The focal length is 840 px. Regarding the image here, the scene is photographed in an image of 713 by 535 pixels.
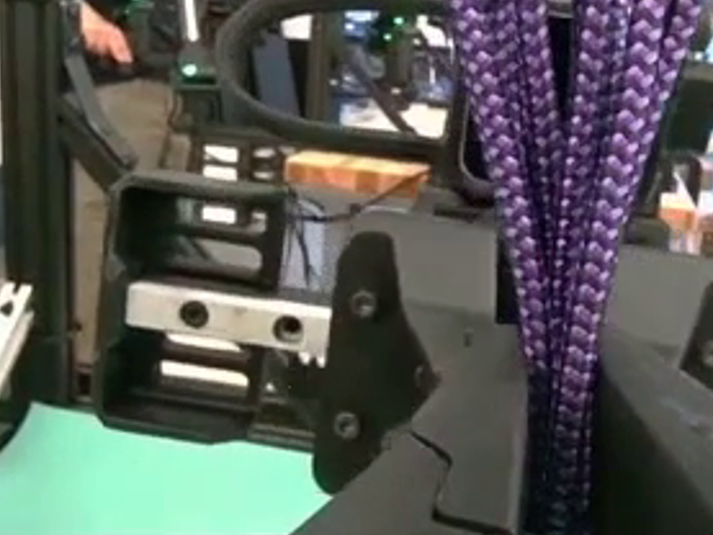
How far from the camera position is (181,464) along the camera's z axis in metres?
0.569

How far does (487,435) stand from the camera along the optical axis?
7.4 centimetres

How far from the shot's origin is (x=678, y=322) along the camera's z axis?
0.470 ft

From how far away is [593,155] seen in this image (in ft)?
0.286

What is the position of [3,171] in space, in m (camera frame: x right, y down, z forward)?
(-0.225, -0.064, 0.581)

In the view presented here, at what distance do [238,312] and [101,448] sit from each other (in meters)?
0.451

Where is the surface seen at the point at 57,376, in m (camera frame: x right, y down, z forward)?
(-0.203, 0.075, 0.623)

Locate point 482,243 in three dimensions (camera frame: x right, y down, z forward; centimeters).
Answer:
(2.3, -0.5, 15.1)

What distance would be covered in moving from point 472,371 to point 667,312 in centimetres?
6.9

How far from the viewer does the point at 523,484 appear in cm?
7.7

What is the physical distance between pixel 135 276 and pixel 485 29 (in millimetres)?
106

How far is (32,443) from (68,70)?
243 millimetres

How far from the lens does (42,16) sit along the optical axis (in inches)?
21.33

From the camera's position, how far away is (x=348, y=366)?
0.147 meters

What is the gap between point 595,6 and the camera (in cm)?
8.5

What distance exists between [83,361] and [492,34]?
593 mm

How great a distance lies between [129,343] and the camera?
0.574ft
